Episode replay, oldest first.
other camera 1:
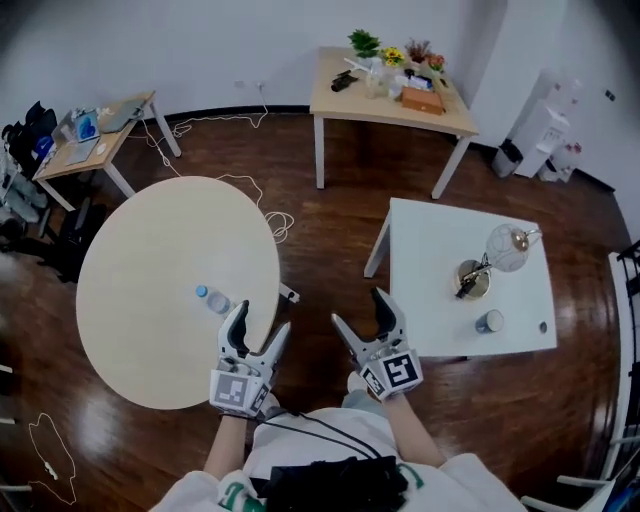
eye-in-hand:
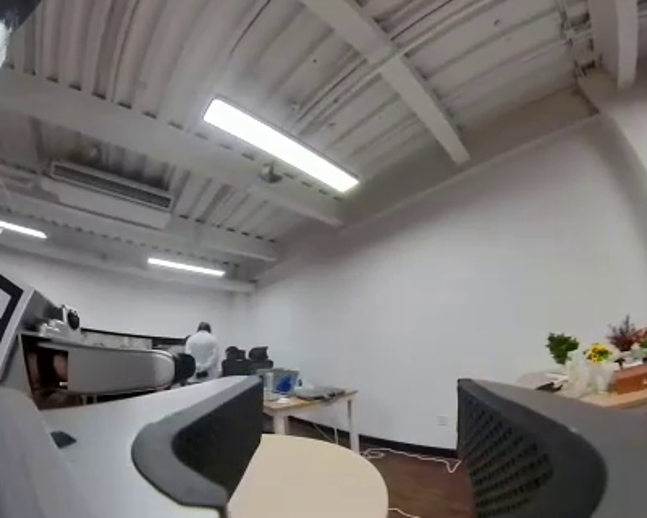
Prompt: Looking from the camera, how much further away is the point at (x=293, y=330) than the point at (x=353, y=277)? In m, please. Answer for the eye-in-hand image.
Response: 0.75

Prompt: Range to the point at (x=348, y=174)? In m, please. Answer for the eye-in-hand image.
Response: 1.85

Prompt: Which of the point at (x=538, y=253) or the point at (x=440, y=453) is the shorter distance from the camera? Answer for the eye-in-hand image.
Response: point at (x=538, y=253)

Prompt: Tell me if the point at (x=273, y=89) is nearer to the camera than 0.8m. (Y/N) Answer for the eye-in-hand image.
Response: N.

